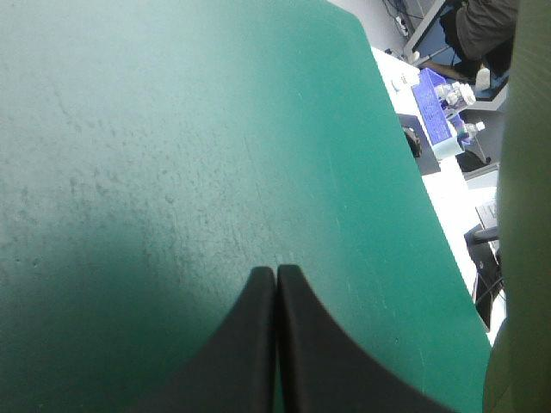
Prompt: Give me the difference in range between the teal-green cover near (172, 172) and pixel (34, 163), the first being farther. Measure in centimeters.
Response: 9.0

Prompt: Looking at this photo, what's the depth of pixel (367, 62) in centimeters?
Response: 89.3

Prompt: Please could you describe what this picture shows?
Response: A close, tilted view of a large teal-green surface with dark gripper tips at the bottom, an olive-coloured shape along the right edge, and a blue container with clear, bottle-like items on a white surface in the upper right.

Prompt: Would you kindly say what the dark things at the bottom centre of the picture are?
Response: The gripper's two fingertips

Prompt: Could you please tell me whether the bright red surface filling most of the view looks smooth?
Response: The surface filling most of the view is actually teal-green, not red, and it looks mostly smooth.

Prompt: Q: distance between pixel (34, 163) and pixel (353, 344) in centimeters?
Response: 28.9

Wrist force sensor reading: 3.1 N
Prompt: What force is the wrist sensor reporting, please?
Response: 3.1 N

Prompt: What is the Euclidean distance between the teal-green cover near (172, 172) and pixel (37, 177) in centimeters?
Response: 11.7

